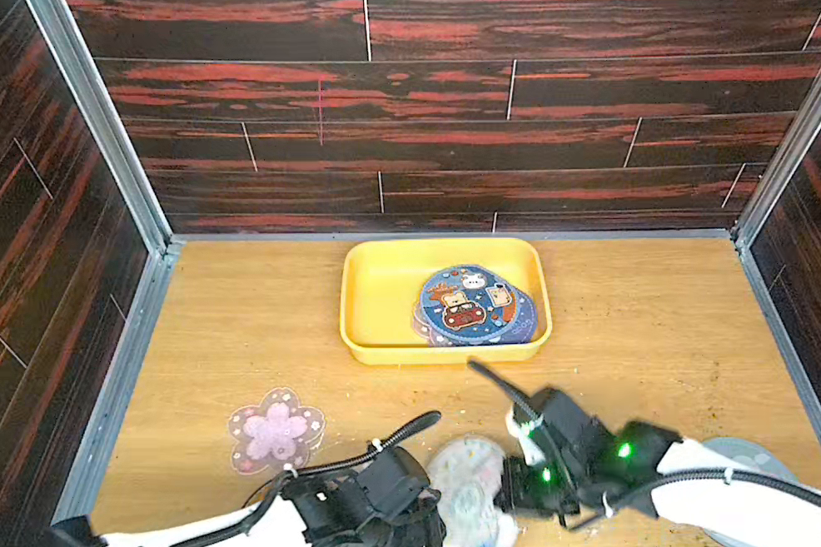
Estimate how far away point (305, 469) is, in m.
0.66
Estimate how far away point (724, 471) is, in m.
0.53
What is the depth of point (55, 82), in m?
0.93
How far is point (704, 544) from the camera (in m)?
0.85
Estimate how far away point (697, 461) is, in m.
0.55
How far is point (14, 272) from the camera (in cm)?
82.9
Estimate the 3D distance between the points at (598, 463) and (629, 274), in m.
0.63
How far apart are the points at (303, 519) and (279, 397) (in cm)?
43.1
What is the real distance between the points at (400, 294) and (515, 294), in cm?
20.9
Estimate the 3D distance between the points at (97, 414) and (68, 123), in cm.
47.4
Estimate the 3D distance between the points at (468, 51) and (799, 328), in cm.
75.4
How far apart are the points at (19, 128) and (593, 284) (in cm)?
95.0
